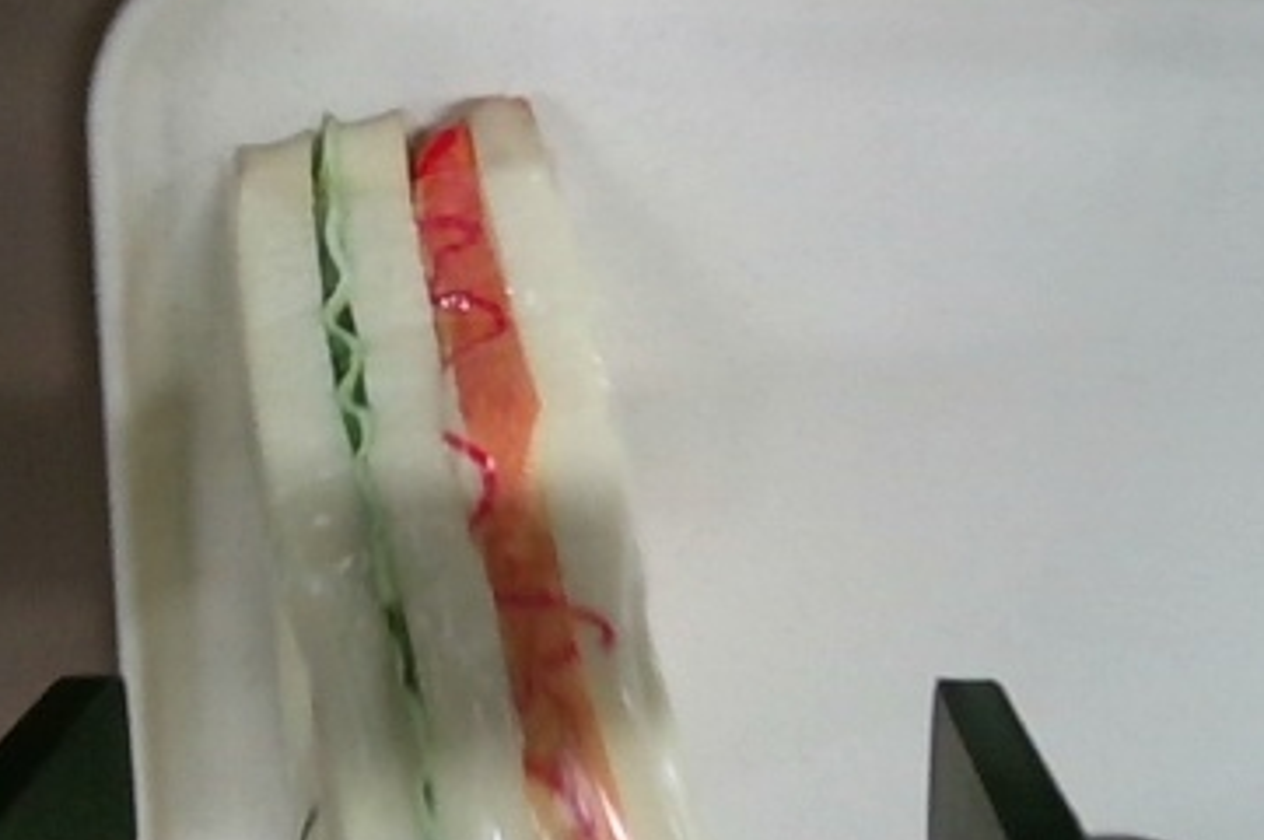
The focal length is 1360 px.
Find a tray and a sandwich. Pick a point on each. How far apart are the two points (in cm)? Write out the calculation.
Tray: pixel (1160, 421), depth ≈ 29.1 cm
Sandwich: pixel (453, 600), depth ≈ 17.6 cm
Offset across the image ≈ 13.6 cm
Depth offset = 29.1 − 17.6 = 11.5 cm
Distance = √(offset across the image² + depth offset²) = √(13.6² + 11.5²) = 17.8 cm
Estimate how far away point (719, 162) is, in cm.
24.2
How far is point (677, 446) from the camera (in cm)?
25.7
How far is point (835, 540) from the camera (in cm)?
27.5
